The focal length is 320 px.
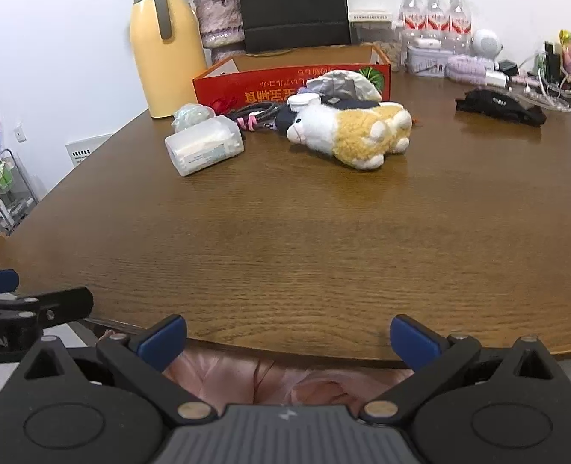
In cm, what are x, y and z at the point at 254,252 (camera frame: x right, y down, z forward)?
(-2.5, 1.7, 25.5)

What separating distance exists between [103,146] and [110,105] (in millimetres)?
641

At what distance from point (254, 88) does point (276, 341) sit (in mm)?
423

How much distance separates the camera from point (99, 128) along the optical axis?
1084 mm

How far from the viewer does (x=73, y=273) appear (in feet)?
0.871

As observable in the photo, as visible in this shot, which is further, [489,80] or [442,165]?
[489,80]

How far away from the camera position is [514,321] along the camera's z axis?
0.169 metres

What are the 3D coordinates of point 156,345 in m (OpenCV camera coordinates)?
(-0.044, 0.039, 0.099)

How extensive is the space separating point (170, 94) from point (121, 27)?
1.928 ft

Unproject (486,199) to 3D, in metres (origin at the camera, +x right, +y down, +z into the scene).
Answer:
(0.196, -0.033, 0.267)

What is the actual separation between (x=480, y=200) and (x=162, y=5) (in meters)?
0.548

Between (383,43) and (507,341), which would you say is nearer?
(507,341)

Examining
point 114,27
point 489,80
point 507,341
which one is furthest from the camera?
point 114,27

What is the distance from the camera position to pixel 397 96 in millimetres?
509

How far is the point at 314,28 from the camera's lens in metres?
0.632

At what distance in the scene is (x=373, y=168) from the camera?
0.326 m

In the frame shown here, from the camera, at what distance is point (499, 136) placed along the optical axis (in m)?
0.365

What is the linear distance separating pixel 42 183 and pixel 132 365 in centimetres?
187.3

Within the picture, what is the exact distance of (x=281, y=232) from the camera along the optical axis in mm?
269

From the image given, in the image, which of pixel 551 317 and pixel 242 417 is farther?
pixel 551 317

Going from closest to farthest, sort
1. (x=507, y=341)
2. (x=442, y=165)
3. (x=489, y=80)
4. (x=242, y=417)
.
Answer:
1. (x=242, y=417)
2. (x=507, y=341)
3. (x=442, y=165)
4. (x=489, y=80)

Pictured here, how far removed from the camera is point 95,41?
32.85 inches

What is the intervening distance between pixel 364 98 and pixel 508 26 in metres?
0.593
